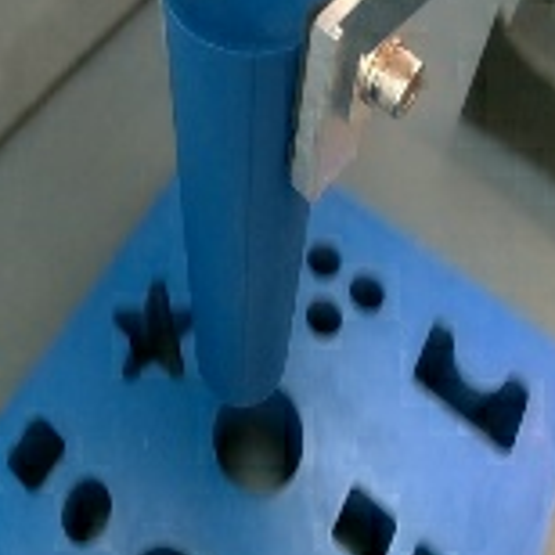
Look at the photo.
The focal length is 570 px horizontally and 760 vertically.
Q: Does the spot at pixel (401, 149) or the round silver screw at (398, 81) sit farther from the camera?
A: the spot at pixel (401, 149)
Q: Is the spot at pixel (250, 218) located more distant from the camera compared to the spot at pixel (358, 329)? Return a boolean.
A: false
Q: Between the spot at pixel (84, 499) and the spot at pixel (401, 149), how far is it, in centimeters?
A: around 27.6 cm
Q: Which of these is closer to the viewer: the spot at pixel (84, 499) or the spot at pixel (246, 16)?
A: the spot at pixel (246, 16)
